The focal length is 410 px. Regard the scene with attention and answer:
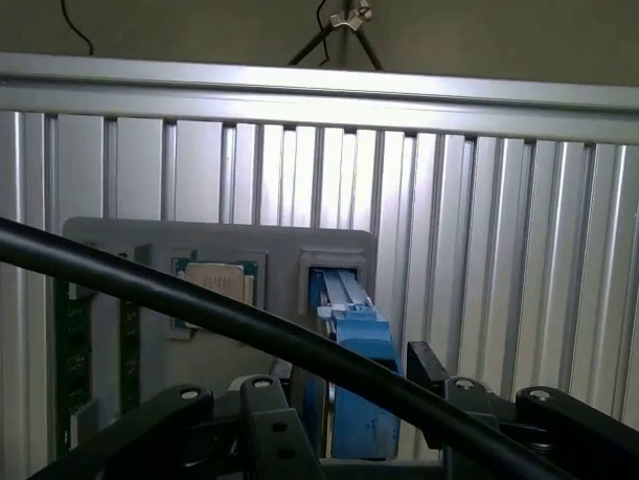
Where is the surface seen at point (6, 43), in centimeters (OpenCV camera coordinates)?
(-82.2, -51.6, 108.4)

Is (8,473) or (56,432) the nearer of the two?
(56,432)

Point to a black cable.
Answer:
(199, 304)

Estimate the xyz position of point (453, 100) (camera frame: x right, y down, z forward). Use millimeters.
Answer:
(89, -93, 274)

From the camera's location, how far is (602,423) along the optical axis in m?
0.086

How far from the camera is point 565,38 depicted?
1.112 metres

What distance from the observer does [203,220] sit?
27.5 centimetres

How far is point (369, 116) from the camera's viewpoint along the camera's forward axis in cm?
27.4

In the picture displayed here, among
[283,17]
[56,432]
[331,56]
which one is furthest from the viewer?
[283,17]

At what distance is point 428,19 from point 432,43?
0.065 metres

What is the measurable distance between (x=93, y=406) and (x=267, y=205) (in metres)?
0.180

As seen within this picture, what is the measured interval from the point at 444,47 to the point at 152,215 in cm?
107.8

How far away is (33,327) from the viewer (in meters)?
0.283

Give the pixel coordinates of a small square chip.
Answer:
(221,283)

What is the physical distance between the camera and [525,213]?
0.279 metres

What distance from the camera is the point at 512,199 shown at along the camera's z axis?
0.908ft

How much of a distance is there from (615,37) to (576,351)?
1.216m

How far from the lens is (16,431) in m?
0.288
